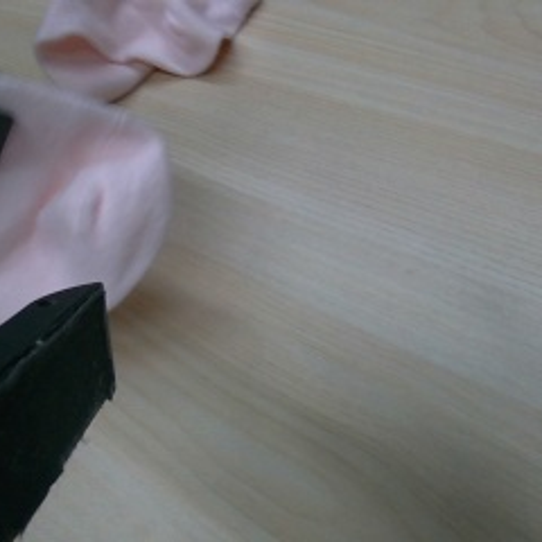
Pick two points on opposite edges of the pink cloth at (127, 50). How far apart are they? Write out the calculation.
True size ≈ 7.1 cm
Endpoints: (37, 50), (217, 50)
Size in the image = 217 - 37 = 180 px
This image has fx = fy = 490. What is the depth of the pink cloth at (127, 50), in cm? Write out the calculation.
Distance from the camera = focal length × true size / size in the image = 490 × 7.1 / 180 = 19.3 cm
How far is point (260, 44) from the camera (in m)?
0.218
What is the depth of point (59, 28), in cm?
19.4
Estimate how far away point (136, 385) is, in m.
0.156
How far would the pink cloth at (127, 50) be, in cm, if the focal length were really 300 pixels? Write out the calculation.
Distance from the camera = focal length × true size / size in the image = 300 × 7.1 / 180 = 11.8 cm
